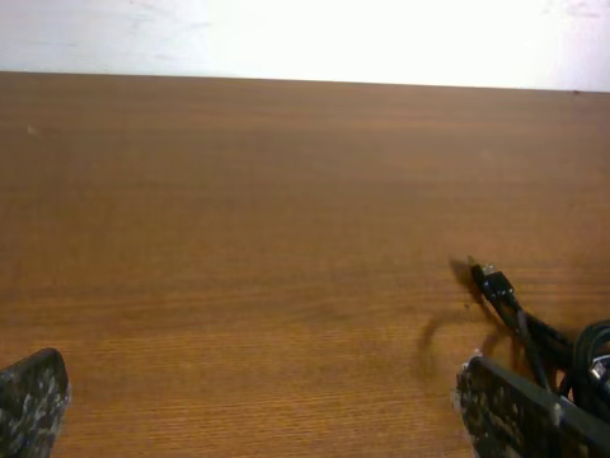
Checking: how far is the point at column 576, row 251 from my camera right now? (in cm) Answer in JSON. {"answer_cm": 40.4}
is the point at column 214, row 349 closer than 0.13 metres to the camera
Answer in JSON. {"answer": false}
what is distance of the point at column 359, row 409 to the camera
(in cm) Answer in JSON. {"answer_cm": 25.6}
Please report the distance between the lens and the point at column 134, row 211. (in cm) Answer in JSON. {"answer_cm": 35.9}
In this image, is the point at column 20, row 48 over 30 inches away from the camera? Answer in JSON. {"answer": false}
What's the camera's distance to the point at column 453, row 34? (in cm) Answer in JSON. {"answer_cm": 61.6}
